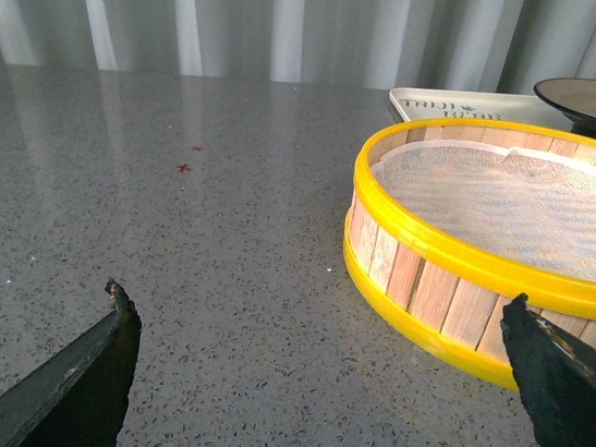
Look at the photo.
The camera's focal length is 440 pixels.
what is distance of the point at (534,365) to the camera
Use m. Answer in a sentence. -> The point at (534,365) is at a depth of 0.090 m.
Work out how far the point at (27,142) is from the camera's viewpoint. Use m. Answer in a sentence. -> In this image, the depth of the point at (27,142) is roughly 0.446 m.
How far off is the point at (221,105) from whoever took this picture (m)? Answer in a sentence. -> The camera sees the point at (221,105) at a depth of 0.600 m.
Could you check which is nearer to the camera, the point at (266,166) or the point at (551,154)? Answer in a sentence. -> Checking the point at (266,166) against the point at (551,154), the one with less depth is the point at (551,154).
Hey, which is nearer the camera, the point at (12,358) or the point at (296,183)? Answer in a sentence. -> Comparing the point at (12,358) with the point at (296,183), the nearer to the camera is the point at (12,358).
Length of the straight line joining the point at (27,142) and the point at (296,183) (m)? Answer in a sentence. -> From the point at (27,142) to the point at (296,183) it is 0.293 m.
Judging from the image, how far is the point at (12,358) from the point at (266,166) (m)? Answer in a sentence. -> The estimated distance from the point at (266,166) to the point at (12,358) is 0.274 m.
